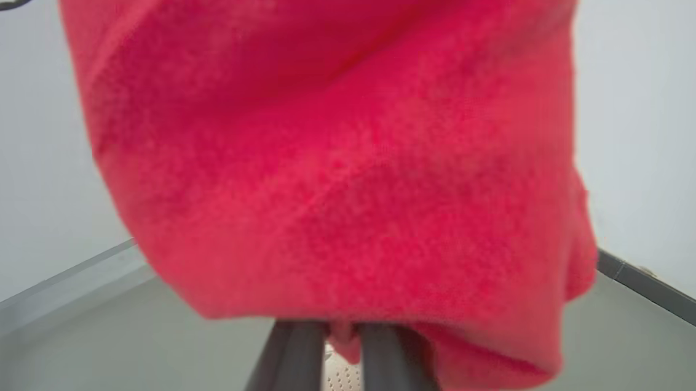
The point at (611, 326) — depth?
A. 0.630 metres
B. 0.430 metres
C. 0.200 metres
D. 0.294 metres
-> A. 0.630 metres
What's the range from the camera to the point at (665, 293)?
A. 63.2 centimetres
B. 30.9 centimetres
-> A. 63.2 centimetres
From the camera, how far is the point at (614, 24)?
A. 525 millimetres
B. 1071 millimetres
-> A. 525 millimetres
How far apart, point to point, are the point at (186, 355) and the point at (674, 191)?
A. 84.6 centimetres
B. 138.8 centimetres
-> A. 84.6 centimetres
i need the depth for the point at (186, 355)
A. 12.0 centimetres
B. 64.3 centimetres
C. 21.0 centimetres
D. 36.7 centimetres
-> B. 64.3 centimetres
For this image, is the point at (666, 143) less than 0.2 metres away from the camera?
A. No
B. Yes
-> A. No
